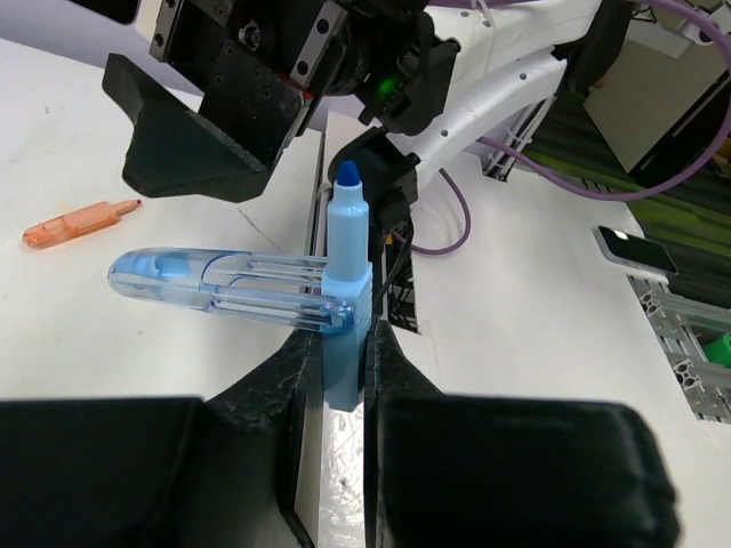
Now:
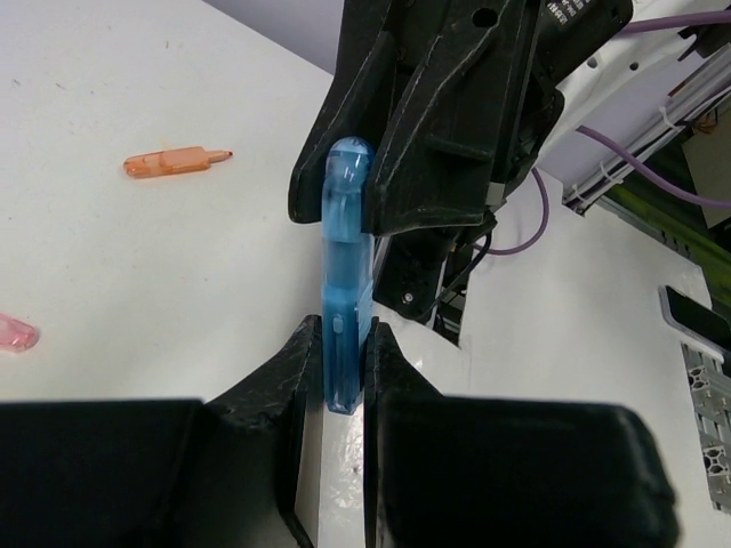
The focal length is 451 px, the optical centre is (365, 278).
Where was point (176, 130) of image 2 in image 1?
[75, 192]
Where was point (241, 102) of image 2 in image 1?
hidden
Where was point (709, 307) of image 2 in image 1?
[642, 236]
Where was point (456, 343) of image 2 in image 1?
[415, 330]
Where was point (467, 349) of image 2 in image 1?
[428, 334]
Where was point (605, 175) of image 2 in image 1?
[514, 137]
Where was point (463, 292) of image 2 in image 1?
[410, 282]
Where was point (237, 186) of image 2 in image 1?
[153, 232]
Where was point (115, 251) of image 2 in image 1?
[33, 328]
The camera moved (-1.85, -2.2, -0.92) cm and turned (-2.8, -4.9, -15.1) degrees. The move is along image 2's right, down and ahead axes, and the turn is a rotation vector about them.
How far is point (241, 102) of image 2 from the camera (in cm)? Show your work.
Match in image 1: hidden, so can't triangulate
Depth ≈ 56.0 cm
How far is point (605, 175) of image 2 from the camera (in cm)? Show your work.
Match in image 1: (514, 137)
Lens distortion: small
With the camera's turn undone = (514, 137) rotated by (2.8, 4.9, 15.1) degrees = (597, 159)
Parallax in y = 159 − 175 = -16 px
Pixels from centre = 159 − 278 = -119 px
Depth = (focal length × move down − pixels from centre × move ahead) ÷ parallax = (451 × (-2.2) − (-119) × (-0.92)) ÷ (-16) = (-992.2 − 109.48) ÷ (-16) = -1101.68 ÷ (-16) = 68.9 cm
